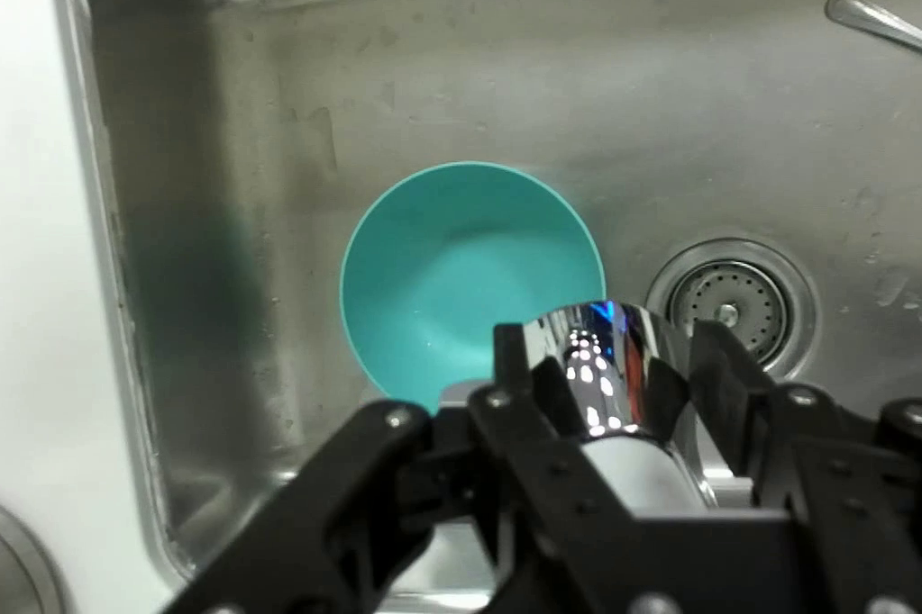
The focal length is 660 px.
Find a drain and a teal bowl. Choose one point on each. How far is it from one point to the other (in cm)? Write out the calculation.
Drain: pixel (731, 284), depth ≈ 45.8 cm
Teal bowl: pixel (470, 252), depth ≈ 47.0 cm
Offset in the image plane ≈ 18.2 cm
Depth offset = 47.0 - 45.8 = 1.2 cm
Total distance = √(offset in the image plane² + depth offset²) = √(18.2² + 1.2²) = 18.2 cm
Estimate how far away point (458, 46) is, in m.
0.456
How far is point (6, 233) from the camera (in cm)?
37.7
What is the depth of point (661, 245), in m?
0.460
